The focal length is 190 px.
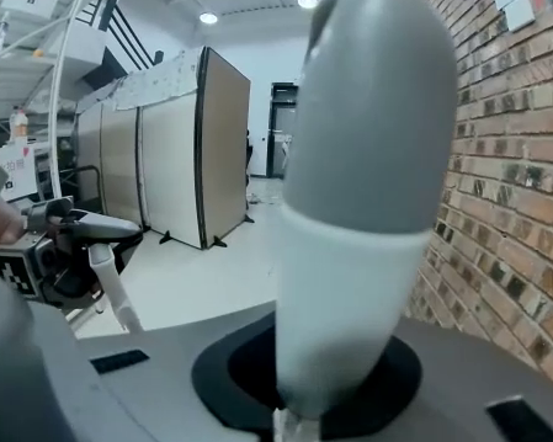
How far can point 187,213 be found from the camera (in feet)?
5.400

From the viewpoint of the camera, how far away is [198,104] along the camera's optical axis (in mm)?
1290

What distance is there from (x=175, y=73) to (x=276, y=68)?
4.936 metres

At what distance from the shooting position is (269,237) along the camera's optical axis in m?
2.064

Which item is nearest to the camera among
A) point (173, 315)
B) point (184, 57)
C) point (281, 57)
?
point (173, 315)

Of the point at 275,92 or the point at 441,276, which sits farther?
the point at 275,92

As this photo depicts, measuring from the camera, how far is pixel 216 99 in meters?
1.426

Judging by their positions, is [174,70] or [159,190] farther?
[159,190]

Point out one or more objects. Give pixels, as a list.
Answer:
- grey-capped white handle [356,201]

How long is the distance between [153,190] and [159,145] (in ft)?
1.524

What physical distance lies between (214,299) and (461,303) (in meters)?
1.261

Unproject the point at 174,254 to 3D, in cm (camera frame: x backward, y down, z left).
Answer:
(-164.1, 30.6, 93.2)

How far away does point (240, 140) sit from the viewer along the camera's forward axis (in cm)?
199.3

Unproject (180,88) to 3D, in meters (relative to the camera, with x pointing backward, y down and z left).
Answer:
(-1.290, -1.070, 0.847)

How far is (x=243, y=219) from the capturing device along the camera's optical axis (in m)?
2.399

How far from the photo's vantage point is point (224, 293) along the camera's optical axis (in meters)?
1.237

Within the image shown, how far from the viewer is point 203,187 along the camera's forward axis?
1.565m

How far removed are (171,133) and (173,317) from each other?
4.630ft
